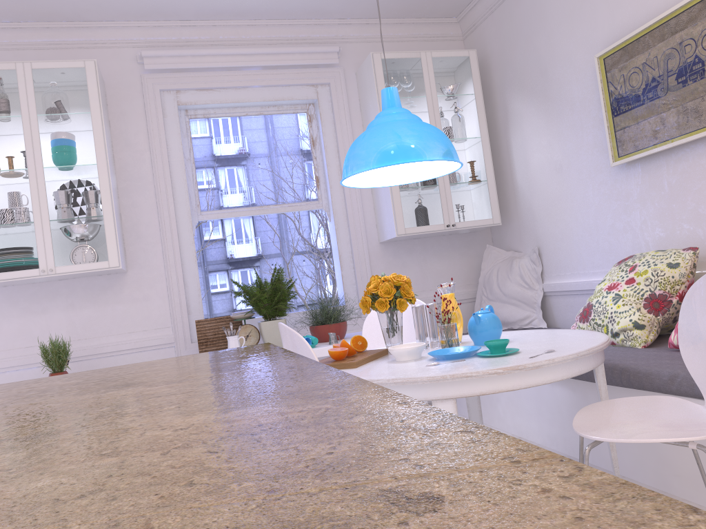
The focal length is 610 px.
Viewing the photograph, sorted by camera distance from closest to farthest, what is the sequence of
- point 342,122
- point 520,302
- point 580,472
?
1. point 580,472
2. point 520,302
3. point 342,122

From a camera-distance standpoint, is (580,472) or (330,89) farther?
(330,89)

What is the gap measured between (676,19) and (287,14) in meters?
2.59

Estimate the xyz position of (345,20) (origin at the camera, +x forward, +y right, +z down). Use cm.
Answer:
(458, -5, -183)

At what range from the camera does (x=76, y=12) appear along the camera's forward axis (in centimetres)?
396

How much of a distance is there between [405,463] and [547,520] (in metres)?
0.10

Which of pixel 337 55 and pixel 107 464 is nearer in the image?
pixel 107 464

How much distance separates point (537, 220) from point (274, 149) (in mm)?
1985

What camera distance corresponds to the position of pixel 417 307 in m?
2.59

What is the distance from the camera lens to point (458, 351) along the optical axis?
230 cm

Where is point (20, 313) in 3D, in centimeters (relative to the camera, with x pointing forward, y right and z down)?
(393, -214, 31)

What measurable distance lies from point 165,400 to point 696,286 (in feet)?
5.64

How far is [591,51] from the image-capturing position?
3503 mm

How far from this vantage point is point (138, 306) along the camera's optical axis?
412cm

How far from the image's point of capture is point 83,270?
3.68 metres

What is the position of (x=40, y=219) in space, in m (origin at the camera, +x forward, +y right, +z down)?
(3.63, -1.86, -0.27)

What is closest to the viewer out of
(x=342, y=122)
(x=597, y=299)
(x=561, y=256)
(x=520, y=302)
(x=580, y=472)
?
(x=580, y=472)

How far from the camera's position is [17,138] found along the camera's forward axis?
363 centimetres

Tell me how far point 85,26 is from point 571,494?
182 inches

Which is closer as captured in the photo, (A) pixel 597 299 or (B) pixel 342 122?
(A) pixel 597 299

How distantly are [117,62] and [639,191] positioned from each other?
11.3ft

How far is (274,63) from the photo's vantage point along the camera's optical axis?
4393 mm

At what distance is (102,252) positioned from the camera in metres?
3.71
